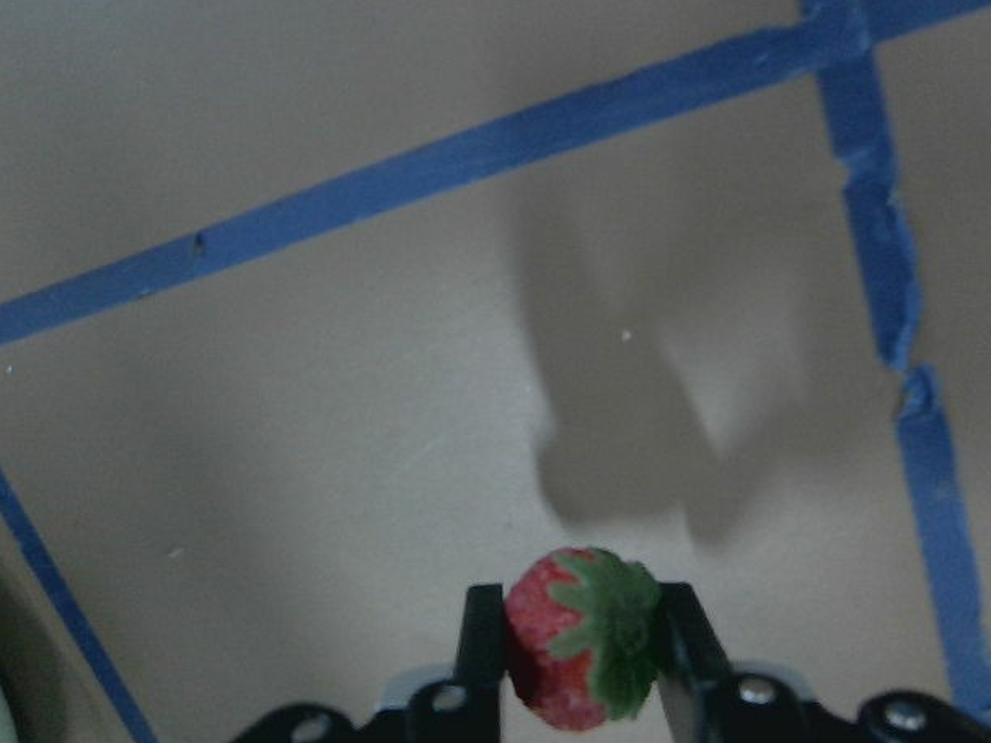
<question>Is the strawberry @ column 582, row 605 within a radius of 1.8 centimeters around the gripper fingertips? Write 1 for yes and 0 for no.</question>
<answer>0</answer>
